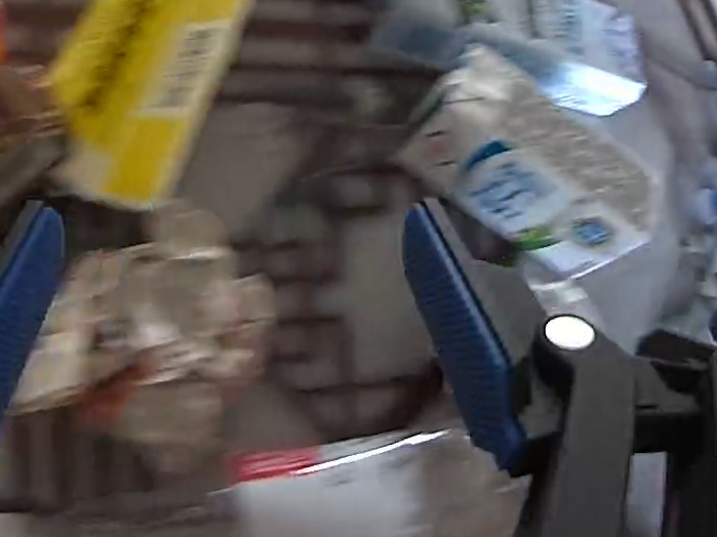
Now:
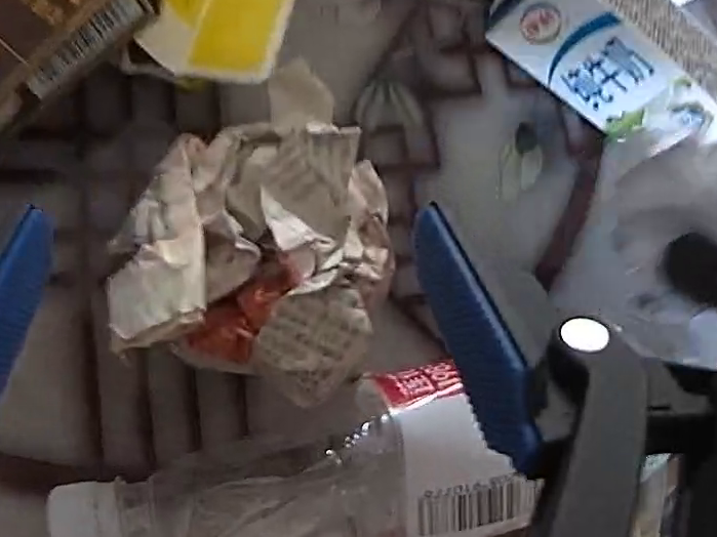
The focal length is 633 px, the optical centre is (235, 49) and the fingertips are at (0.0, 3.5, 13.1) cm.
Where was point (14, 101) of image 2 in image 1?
out of view
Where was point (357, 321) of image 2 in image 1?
[207, 407]
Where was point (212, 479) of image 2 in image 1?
[102, 519]
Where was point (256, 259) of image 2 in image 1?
[131, 353]
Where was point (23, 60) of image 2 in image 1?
out of view
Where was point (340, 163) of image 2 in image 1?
[204, 282]
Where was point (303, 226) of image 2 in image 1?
[169, 331]
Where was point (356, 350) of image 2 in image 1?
[207, 431]
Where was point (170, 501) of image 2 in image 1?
[69, 535]
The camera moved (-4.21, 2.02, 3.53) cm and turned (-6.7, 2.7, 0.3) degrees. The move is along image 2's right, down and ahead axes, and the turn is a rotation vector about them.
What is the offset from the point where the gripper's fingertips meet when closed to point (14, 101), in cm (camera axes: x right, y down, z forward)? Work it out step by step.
Same point in image 1: out of view, so can't triangulate
Estimated depth ≈ 14.5 cm
Right of the camera ≈ -5.3 cm
Down from the camera ≈ 1.3 cm
From the fingertips = (right, down, depth) − fingertips = (-5.3, 1.3, 14.5) − (0.0, 3.5, 13.1) = (-5.3, -2.2, 1.4) cm
Between the fingers? no
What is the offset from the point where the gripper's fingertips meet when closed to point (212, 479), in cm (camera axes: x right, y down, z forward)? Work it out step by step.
Same point in image 1: (102, 519)
Lens distortion: too large to triangulate
Estimated depth ≈ 13.0 cm
Right of the camera ≈ -0.6 cm
Down from the camera ≈ 10.7 cm
From the fingertips = (right, down, depth) − fingertips = (-0.6, 10.7, 13.0) − (0.0, 3.5, 13.1) = (-0.6, 7.2, -0.1) cm
Between the fingers? no
